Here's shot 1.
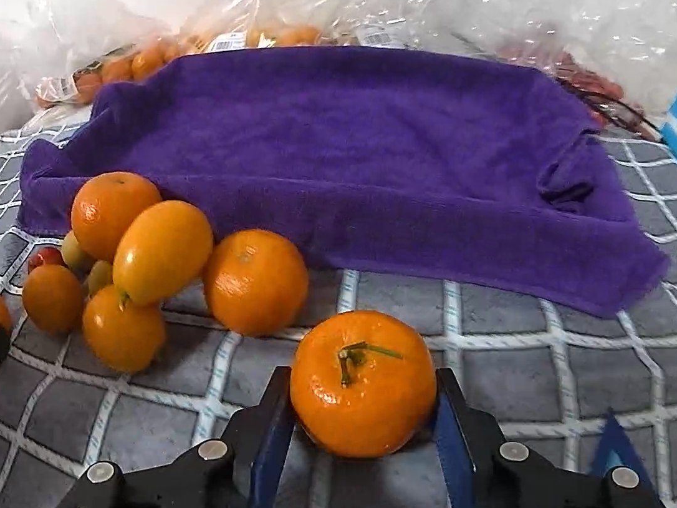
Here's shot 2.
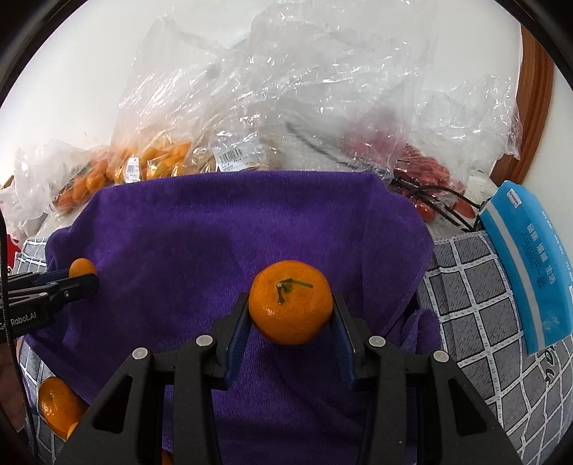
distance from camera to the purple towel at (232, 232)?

It's roughly 18.2 centimeters from the lens.

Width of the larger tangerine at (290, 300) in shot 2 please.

Close to 4.0 centimeters.

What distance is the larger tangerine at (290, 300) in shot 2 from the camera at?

The depth is 9.3 centimeters.

